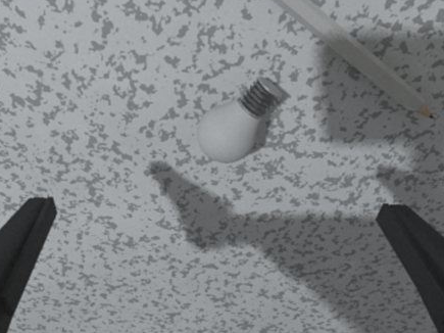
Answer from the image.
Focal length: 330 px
Fingertips to the bulb, what's the distance, in m? Roughly is fine.
Answer:
0.04 metres.
